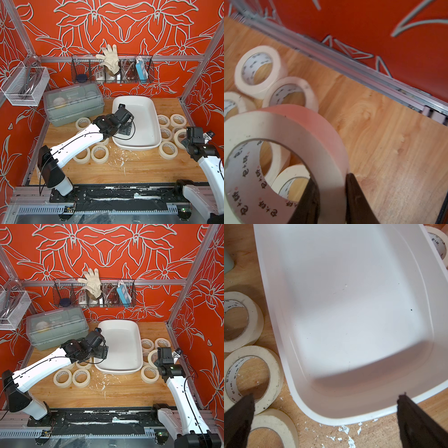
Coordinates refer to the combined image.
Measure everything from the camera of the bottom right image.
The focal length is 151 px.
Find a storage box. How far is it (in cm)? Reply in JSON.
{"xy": [338, 284], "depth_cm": 36.3}
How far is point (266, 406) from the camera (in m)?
0.266
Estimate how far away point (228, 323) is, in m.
0.332
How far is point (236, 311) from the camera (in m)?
0.339
